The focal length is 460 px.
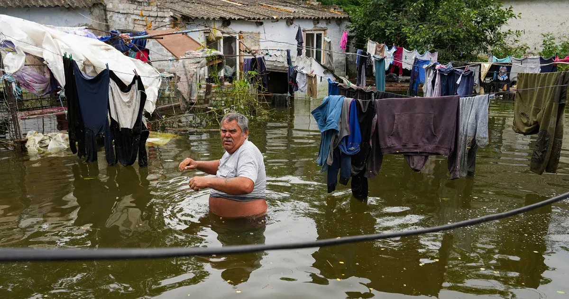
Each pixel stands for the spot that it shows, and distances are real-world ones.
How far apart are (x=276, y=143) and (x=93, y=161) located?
399 centimetres

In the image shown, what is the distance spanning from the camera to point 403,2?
698 inches

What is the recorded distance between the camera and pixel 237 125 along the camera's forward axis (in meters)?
5.14

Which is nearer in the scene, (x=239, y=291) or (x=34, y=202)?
(x=239, y=291)

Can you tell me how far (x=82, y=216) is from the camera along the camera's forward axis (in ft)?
20.0

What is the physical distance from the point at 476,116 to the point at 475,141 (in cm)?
38

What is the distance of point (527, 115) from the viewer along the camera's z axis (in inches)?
258

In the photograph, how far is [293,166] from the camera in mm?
8609

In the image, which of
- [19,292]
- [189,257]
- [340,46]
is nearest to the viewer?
[19,292]

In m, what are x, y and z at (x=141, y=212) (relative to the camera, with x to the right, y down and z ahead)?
(-1.95, 0.86, 6.30)

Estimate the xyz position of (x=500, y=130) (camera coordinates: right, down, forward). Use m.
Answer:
(5.47, -0.48, 11.76)

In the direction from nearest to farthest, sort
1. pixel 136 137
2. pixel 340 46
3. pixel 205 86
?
pixel 136 137 < pixel 205 86 < pixel 340 46

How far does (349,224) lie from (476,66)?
24.5 feet

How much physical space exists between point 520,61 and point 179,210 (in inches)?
462

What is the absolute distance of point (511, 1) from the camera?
63.0ft

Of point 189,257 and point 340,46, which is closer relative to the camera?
point 189,257

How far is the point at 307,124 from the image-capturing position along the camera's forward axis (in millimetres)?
12984

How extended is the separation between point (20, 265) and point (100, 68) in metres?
4.96

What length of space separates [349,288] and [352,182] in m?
2.18

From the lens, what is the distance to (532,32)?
18922 mm

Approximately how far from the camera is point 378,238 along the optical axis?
213 cm

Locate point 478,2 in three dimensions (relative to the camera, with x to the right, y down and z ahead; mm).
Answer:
(6813, -5179, 16281)

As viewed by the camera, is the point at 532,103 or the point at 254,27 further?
the point at 254,27
